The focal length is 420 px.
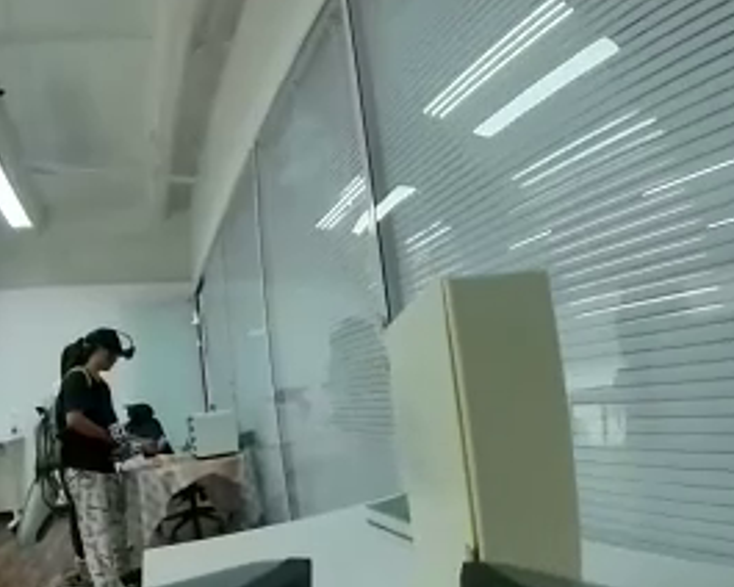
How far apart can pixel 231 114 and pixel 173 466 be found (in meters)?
2.257

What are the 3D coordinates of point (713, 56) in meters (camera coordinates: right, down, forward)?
(0.408, -0.298, 0.389)

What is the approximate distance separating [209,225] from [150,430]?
176.1 cm

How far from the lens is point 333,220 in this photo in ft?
4.349

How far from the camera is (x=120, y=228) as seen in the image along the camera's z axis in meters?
4.404

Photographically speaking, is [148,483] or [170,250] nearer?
[148,483]

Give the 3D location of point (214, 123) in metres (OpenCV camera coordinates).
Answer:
(-1.241, -1.418, 3.279)

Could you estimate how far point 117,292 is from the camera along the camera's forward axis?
421.5 centimetres

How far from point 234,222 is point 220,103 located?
1206 mm

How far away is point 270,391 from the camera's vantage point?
196.0 centimetres

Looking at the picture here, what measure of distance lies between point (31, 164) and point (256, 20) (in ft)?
9.197

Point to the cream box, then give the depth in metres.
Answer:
(483, 413), 0.186 metres

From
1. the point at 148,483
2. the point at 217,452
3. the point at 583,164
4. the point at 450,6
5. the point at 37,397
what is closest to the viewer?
the point at 583,164

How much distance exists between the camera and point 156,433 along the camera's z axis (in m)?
3.100

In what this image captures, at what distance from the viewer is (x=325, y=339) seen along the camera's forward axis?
54.04 inches

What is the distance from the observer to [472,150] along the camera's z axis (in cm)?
77.7

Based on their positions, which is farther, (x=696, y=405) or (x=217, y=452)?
(x=217, y=452)

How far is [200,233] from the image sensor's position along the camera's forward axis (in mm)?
3800
